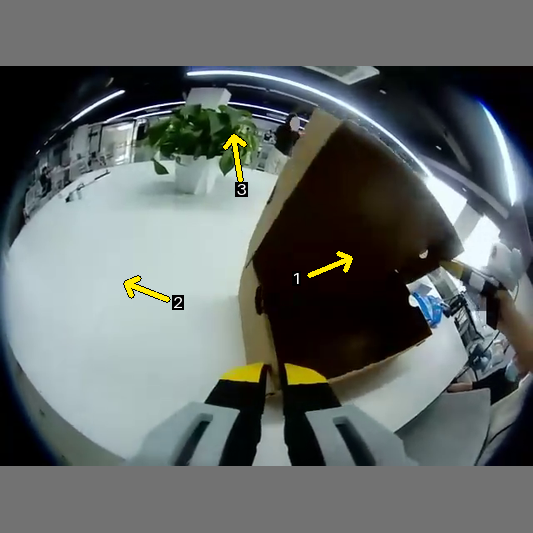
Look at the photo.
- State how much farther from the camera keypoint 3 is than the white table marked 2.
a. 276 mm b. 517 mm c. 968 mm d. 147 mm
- d
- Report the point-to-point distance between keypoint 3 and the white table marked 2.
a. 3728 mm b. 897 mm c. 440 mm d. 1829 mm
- c
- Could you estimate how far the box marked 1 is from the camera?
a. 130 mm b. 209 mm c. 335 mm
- b
